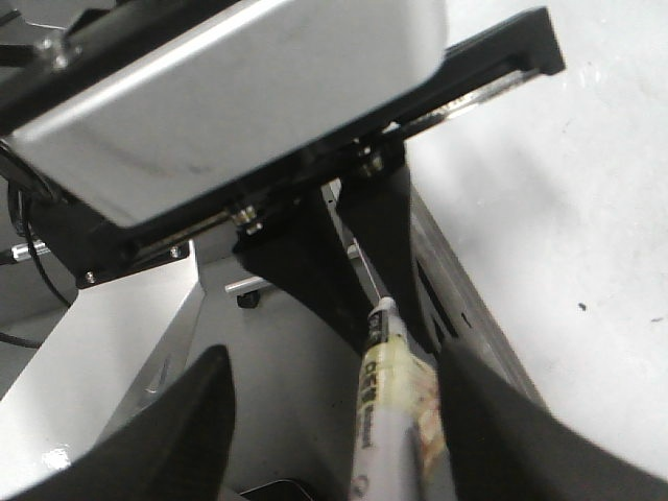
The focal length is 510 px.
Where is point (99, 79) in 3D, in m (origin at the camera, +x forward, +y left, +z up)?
(0.081, 0.037, 0.025)

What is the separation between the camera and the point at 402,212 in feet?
0.55

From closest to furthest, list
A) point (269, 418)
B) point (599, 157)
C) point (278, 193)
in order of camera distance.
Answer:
point (278, 193) < point (599, 157) < point (269, 418)

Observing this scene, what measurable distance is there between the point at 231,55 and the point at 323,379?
111.6cm

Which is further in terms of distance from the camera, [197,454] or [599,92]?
[599,92]

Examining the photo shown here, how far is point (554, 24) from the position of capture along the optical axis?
26.5 cm

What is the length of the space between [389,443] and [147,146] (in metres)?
0.07

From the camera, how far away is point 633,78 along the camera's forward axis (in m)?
0.23

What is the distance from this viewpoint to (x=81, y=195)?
0.301 feet

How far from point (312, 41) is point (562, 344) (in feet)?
0.63

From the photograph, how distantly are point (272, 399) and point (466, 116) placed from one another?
96.6 centimetres

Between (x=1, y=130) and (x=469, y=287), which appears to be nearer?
(x=1, y=130)

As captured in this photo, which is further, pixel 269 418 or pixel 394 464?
pixel 269 418

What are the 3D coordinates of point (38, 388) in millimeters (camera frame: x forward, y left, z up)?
(411, 240, -119)

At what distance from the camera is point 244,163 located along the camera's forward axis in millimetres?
95

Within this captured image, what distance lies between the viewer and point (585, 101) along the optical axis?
242 mm

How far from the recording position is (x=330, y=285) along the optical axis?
178 mm

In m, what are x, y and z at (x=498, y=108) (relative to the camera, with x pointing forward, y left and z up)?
(0.279, -0.087, 0.071)

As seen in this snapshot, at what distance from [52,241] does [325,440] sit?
816 mm

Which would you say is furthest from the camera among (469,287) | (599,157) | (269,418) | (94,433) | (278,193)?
(269,418)

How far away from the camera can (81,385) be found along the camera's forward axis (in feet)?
1.35

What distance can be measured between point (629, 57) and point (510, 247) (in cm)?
9.9

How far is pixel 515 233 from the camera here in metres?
0.25
